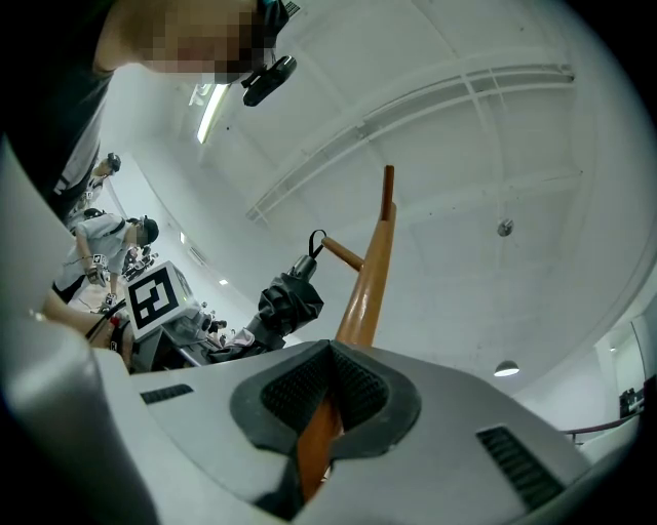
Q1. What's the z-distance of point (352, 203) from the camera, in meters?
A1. Seen from the camera, point (352, 203) lies at a depth of 2.352 meters.

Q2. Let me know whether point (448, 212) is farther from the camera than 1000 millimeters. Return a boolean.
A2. True

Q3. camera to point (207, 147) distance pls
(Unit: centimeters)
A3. The distance from the camera to point (207, 147) is 222.2 centimeters.

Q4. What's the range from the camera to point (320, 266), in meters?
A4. Seen from the camera, point (320, 266) lies at a depth of 3.719 meters.

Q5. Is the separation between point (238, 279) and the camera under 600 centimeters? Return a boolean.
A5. True

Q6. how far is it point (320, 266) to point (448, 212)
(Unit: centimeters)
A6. The distance separating point (320, 266) and point (448, 212) is roughly 278.7 centimeters.

